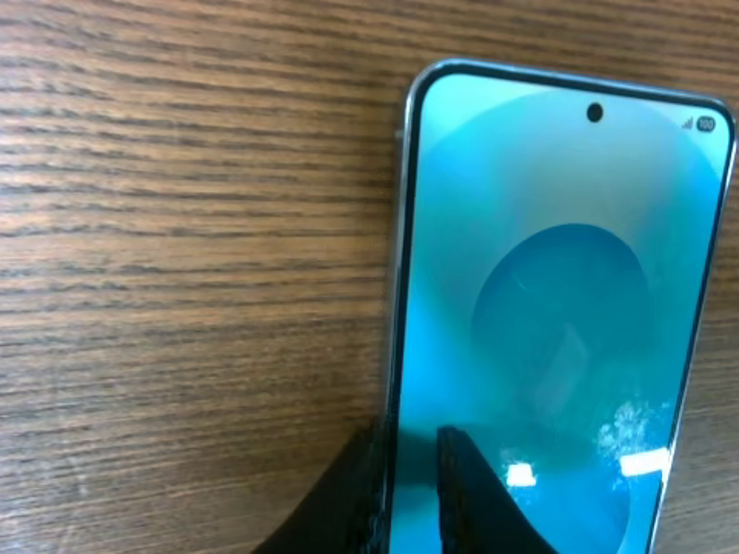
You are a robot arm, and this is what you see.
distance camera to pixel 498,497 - 6.5 cm
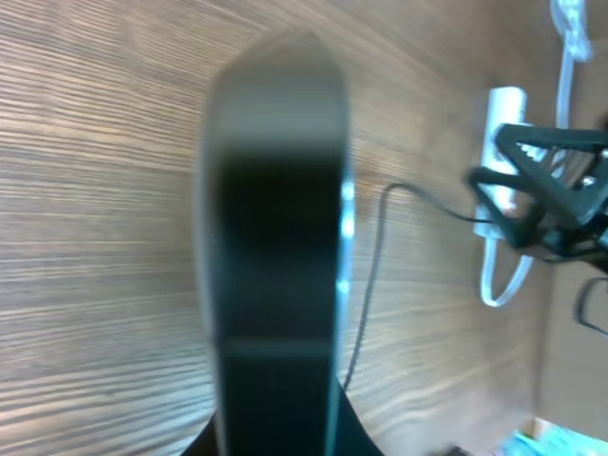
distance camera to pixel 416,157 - 44.6 cm
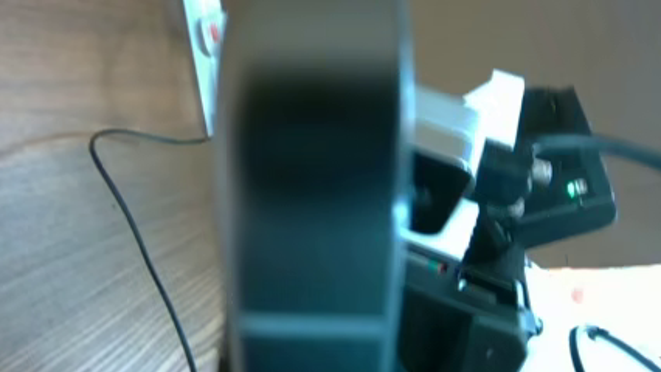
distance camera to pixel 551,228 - 24.1 cm
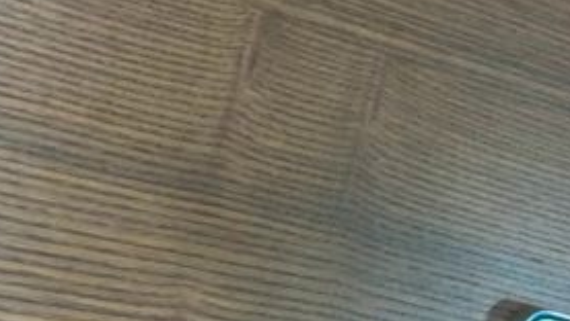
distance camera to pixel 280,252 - 17.4 cm
